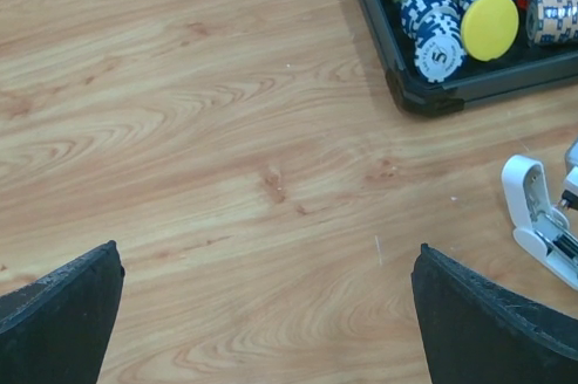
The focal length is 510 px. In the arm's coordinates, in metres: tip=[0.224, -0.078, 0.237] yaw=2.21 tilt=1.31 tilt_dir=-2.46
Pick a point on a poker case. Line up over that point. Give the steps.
Poker case: at (534, 69)
Where the gripper would land: (313, 354)
Offset right in the image ≈ 0.170 m
Offset up in the image ≈ 0.195 m
Image right, in the arm's axes = (cos(yaw), sin(yaw)) = (cos(2.21), sin(2.21)) = (-0.597, 0.803)
Image up, in the arm's axes = (-sin(yaw), cos(yaw)) = (-0.803, -0.597)
Move = offset right × image right + offset up × image up = 0.170 × (-0.597, 0.803) + 0.195 × (-0.803, -0.597) = (-0.258, 0.020) m
New position = tip + move = (0.224, -0.078) + (-0.258, 0.020) = (-0.034, -0.058) m
Distance to move = √((-0.258)² + 0.020²) = 0.259 m
Lined up to begin with (within 0.02 m)? 0.259 ≥ 0.02, so no
